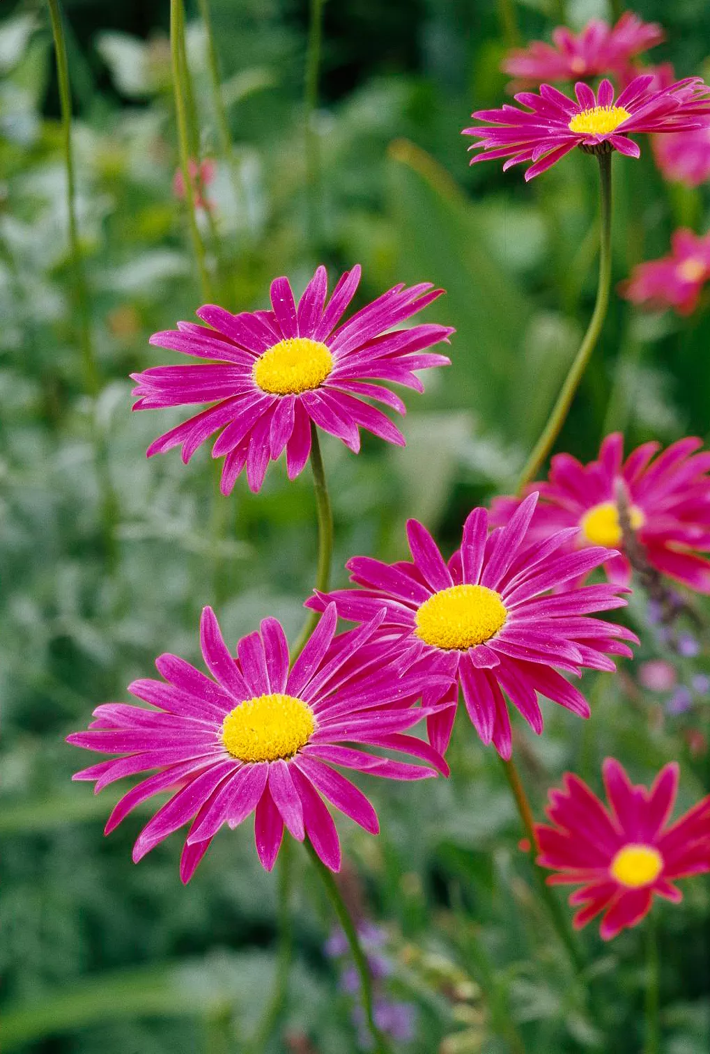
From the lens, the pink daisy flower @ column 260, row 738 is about 337 mm away.
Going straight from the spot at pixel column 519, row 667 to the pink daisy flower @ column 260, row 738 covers 52 mm.
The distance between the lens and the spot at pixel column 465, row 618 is 349 mm.
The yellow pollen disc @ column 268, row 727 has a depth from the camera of 338 mm.
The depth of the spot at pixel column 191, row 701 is 354 mm.
